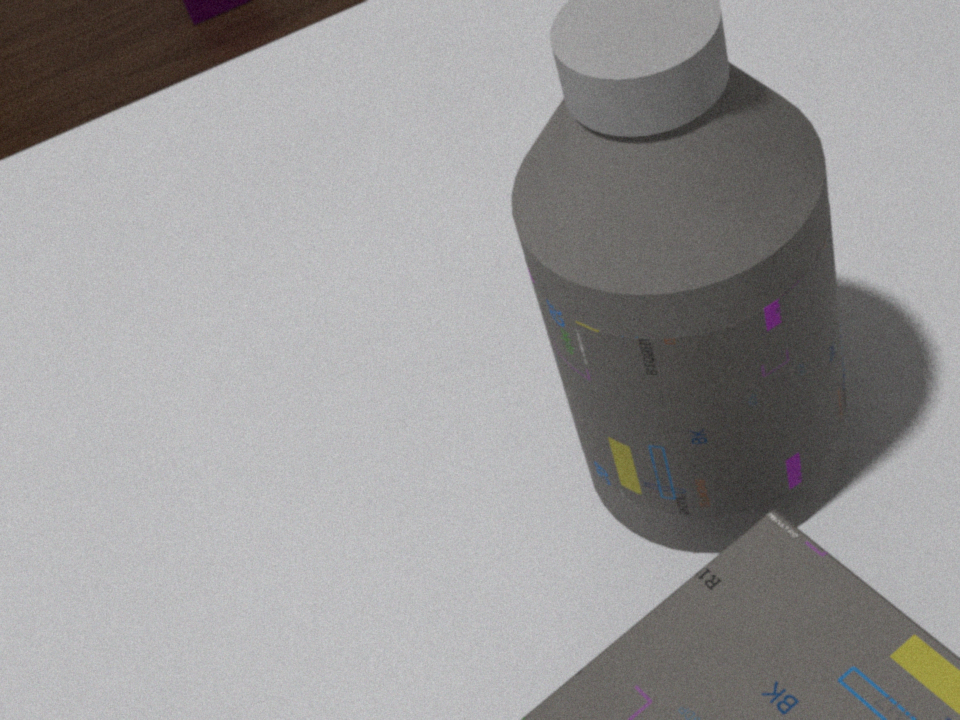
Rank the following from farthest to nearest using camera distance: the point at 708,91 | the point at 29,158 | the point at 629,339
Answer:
1. the point at 29,158
2. the point at 629,339
3. the point at 708,91

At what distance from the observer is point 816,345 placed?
309 millimetres

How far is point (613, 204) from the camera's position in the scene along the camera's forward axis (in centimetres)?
27.9

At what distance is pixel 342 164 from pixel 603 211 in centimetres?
19.1

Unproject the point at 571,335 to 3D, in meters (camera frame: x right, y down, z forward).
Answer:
(0.018, -0.005, 0.304)

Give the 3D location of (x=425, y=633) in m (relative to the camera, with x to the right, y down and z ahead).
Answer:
(-0.012, 0.061, 0.347)

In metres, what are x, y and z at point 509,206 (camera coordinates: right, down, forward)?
(0.008, -0.042, 0.430)

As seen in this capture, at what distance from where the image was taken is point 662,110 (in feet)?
0.88

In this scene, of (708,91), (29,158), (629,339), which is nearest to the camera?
(708,91)

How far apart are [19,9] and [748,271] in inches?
73.58

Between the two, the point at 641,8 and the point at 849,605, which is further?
the point at 849,605

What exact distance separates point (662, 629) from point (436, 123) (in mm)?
205

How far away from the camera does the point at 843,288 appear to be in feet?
1.26

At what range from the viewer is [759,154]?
0.28 metres

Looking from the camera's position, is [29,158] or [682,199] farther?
[29,158]

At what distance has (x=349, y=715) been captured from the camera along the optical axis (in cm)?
33.8

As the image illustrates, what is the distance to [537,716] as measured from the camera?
0.30 meters

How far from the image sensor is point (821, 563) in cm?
30.3

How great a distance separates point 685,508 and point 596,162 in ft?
0.29

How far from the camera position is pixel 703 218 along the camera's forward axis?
0.28m

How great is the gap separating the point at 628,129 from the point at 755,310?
0.141ft

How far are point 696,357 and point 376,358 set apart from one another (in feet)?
0.43
